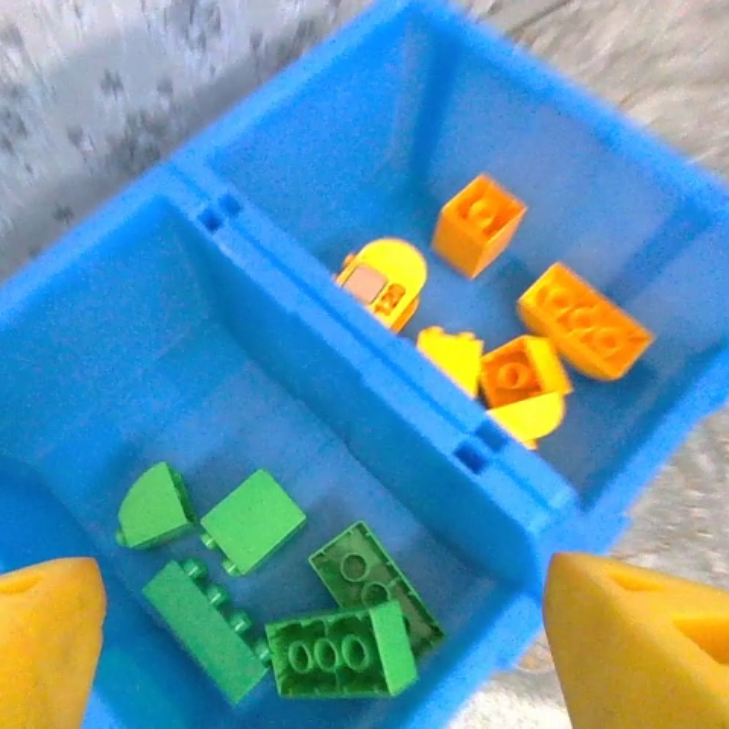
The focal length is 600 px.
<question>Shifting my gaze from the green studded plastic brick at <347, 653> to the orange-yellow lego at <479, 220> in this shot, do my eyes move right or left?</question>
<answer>Right.</answer>
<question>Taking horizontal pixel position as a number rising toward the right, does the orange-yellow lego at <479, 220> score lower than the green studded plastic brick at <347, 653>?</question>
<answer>No.</answer>
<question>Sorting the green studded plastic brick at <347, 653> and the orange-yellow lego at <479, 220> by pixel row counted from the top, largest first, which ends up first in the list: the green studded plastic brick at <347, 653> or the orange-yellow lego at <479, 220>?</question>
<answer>The green studded plastic brick.</answer>
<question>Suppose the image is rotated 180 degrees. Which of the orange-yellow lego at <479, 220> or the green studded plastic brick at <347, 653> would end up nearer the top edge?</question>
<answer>The green studded plastic brick.</answer>
